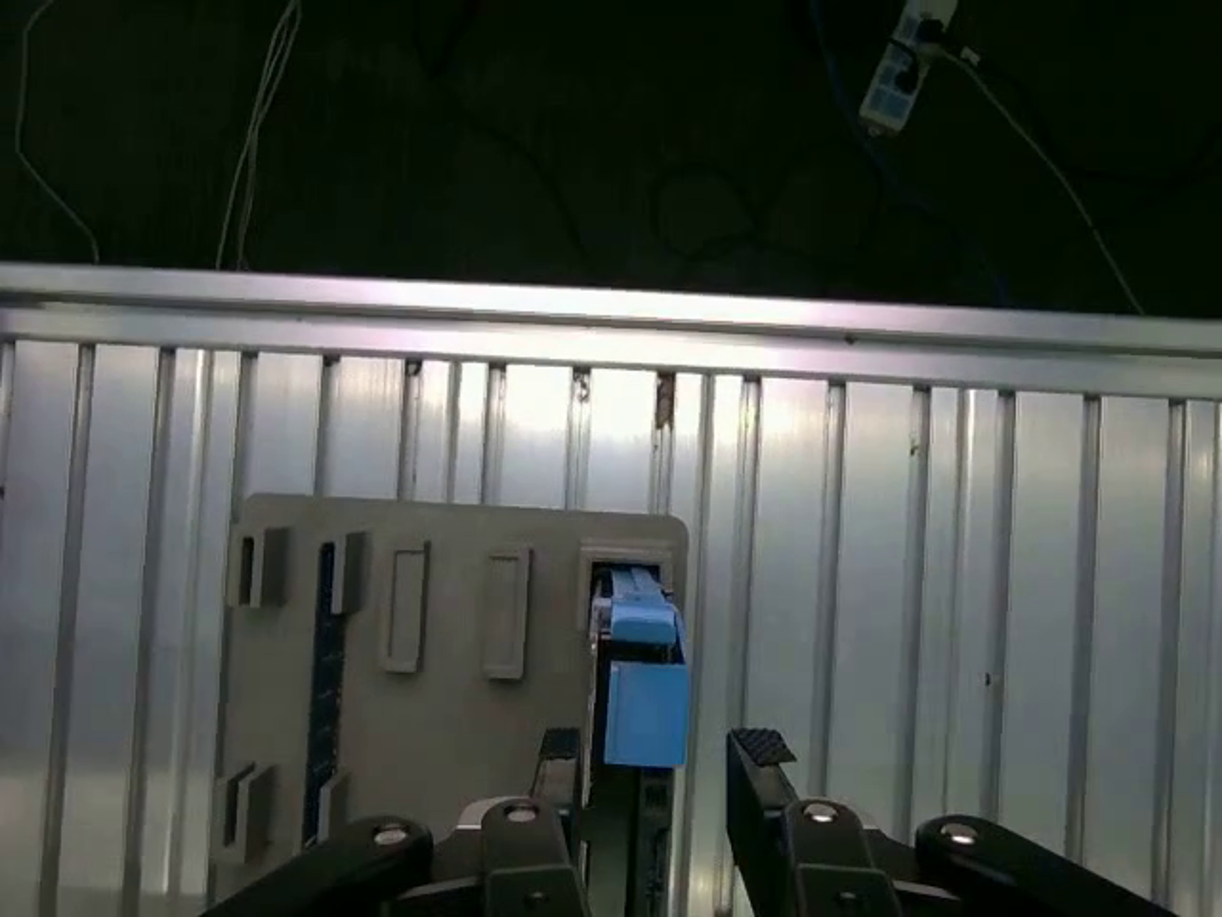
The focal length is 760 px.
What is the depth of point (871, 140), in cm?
118.9
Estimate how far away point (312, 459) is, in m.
0.357
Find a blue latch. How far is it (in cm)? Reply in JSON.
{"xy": [646, 692], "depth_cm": 19.4}
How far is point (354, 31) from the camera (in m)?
1.225
